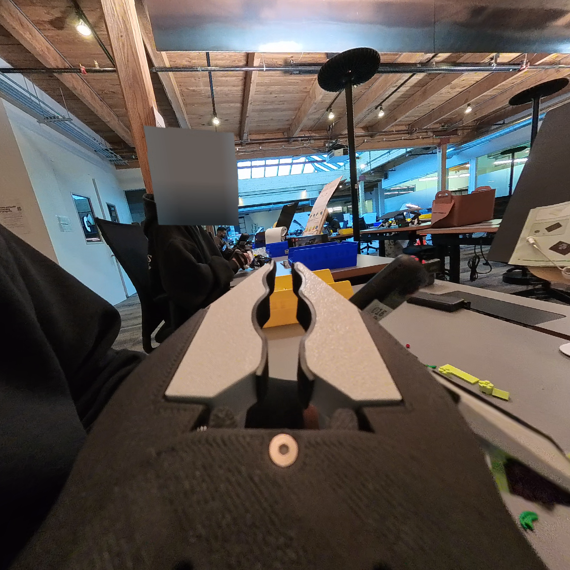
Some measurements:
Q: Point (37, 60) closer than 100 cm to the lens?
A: no
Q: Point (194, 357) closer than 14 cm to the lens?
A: yes
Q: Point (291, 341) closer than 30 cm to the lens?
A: no
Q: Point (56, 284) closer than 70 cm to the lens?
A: yes
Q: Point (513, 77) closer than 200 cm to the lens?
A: no
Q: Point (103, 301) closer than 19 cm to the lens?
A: no
